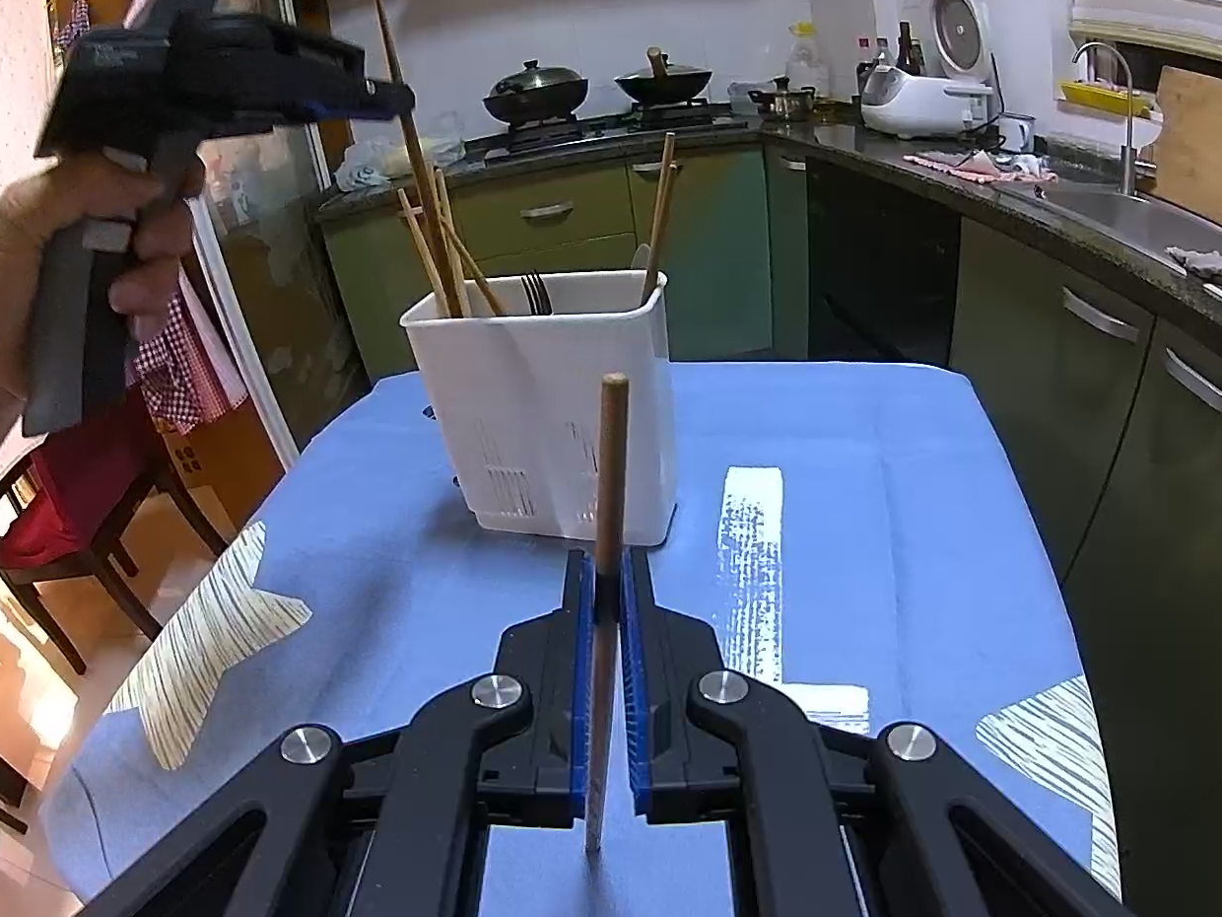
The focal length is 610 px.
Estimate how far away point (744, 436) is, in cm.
45.9
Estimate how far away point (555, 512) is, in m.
0.379
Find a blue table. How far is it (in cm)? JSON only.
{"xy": [848, 448], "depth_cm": 42.5}
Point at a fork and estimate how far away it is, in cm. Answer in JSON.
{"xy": [534, 290], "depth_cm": 34.6}
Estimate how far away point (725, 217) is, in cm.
165.5
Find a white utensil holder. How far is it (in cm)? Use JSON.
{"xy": [561, 388], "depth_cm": 31.9}
